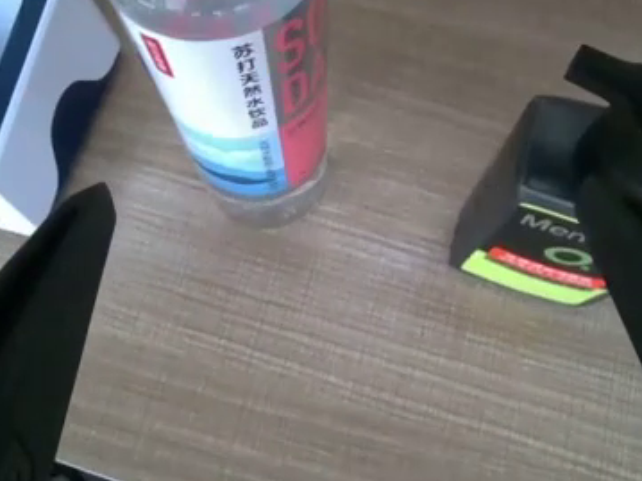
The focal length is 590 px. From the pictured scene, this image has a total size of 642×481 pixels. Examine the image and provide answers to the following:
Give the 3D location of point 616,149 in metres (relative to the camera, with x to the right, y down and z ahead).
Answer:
(0.075, -0.023, 0.151)

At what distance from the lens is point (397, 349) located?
260 mm

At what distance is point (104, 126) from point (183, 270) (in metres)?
0.09

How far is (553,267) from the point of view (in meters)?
0.22

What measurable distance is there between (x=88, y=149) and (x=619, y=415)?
0.27 m

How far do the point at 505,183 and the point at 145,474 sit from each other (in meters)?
0.19

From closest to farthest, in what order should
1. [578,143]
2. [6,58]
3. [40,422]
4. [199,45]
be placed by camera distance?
[40,422] → [199,45] → [578,143] → [6,58]

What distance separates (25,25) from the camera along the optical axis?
0.23m

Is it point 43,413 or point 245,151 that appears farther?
point 245,151

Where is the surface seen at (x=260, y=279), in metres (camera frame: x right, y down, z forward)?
(-0.028, 0.018, 0.268)

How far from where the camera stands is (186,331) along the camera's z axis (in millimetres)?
262

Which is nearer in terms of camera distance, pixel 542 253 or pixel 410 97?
pixel 542 253

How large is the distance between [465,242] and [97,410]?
17.5 cm

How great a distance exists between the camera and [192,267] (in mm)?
270

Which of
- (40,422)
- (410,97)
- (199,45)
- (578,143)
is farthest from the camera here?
(410,97)

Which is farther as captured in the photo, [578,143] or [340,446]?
[340,446]

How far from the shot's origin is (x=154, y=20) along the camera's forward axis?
0.425 feet

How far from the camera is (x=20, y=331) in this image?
0.266ft

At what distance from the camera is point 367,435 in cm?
25.0

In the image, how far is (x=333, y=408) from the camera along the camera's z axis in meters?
0.25

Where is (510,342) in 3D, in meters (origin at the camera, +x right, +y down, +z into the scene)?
(0.082, 0.045, 0.260)

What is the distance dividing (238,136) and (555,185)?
9.5cm

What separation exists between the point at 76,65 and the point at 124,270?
9.6 centimetres
